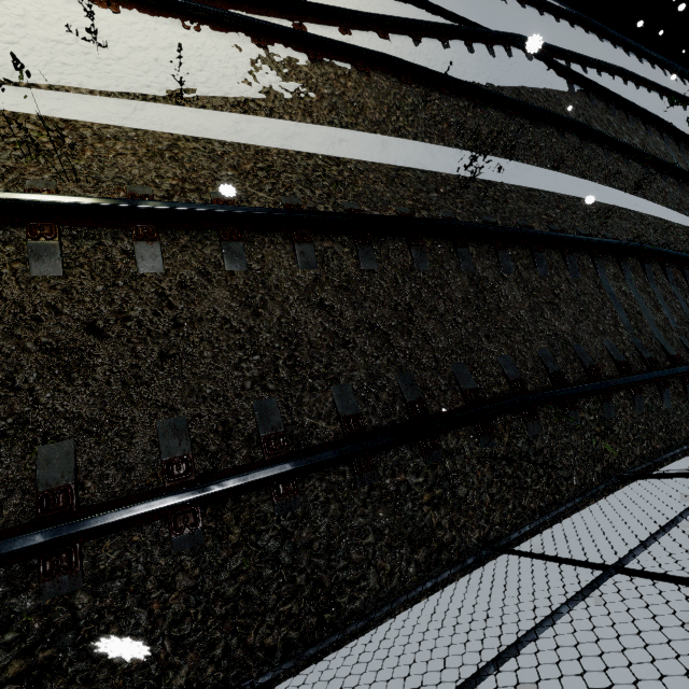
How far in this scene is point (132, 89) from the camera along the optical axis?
329 centimetres

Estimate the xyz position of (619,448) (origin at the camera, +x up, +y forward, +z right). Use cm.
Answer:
(-121, 401, 320)

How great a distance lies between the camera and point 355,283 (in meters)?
3.35

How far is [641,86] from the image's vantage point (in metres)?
10.6

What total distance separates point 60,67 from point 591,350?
20.9ft

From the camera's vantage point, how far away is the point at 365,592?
242cm

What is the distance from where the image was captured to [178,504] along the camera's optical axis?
6.40 ft

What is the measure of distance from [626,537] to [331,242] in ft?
14.3

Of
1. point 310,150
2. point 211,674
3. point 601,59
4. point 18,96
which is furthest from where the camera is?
point 601,59

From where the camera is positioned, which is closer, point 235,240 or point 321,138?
point 235,240

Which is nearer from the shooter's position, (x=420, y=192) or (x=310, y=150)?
(x=310, y=150)

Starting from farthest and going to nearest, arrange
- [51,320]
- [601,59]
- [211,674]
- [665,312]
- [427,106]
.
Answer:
1. [601,59]
2. [665,312]
3. [427,106]
4. [51,320]
5. [211,674]

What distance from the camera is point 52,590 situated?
5.79 ft

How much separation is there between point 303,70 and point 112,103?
2.29 metres

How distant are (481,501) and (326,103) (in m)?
4.81

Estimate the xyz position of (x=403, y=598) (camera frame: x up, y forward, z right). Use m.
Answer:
(-1.83, 2.48, 0.42)

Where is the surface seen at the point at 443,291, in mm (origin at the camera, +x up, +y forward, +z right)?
(586, 3785, 1082)

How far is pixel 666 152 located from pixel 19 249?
1353 cm

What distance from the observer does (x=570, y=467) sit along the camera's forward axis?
141 inches

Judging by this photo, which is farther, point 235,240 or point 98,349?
point 235,240

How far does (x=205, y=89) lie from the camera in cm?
363

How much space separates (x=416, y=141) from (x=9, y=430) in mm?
5386

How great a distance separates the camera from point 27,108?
2.88 m
